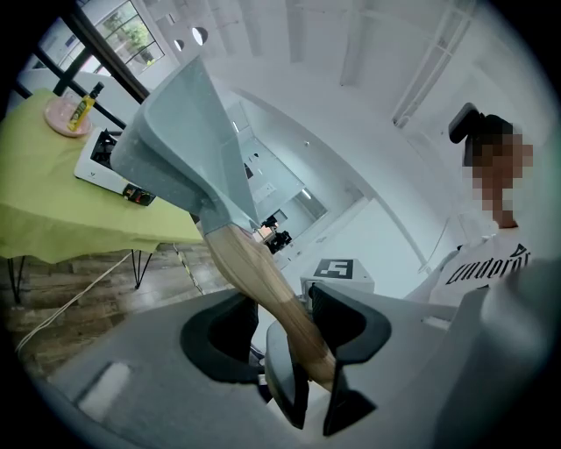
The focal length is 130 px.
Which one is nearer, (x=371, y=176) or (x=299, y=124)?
(x=371, y=176)

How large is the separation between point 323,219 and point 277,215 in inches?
165.67

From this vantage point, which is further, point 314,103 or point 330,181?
point 330,181

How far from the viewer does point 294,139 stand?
317.4 centimetres

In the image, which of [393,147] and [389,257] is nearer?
[389,257]

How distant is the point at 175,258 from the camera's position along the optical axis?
1.253 meters

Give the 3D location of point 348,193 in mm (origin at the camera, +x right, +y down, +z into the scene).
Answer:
(1769, -767, 3315)

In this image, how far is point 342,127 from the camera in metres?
1.457

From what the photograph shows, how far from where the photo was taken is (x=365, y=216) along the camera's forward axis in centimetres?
126.6

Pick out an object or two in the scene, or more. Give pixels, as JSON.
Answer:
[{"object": "handle", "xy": [268, 285]}, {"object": "bottle", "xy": [83, 106]}]

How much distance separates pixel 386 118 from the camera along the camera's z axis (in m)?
1.442

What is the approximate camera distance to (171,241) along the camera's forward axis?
49.6cm

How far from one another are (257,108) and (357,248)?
156.18 inches

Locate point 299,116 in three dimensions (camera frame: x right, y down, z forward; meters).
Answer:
(0.228, -1.457, 1.533)

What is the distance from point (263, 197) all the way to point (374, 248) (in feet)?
9.681

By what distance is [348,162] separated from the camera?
1.367 metres

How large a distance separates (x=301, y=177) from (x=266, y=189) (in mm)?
1028

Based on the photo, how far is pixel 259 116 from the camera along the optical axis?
3168 millimetres
